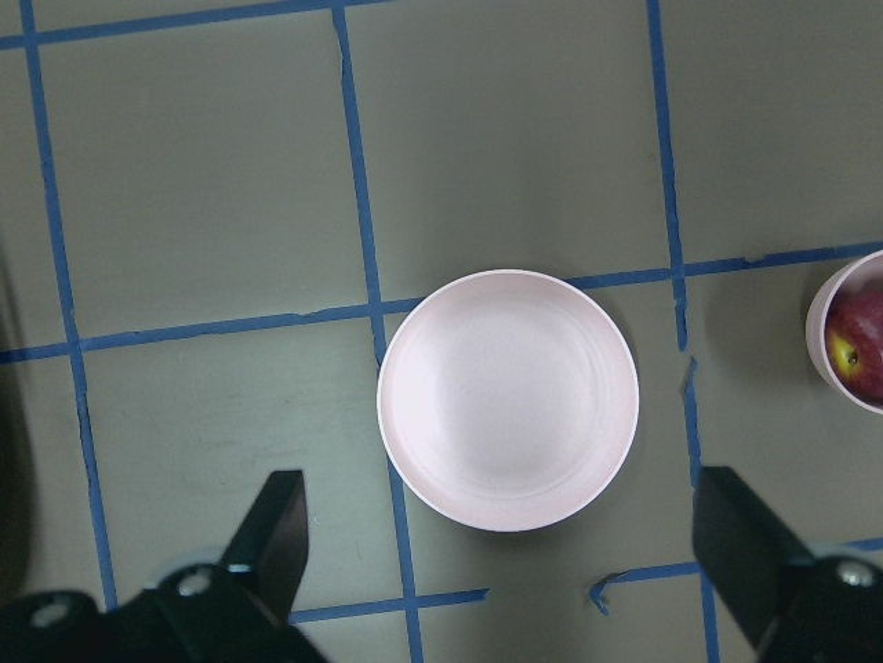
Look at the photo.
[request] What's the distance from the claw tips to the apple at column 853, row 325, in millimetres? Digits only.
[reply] 406
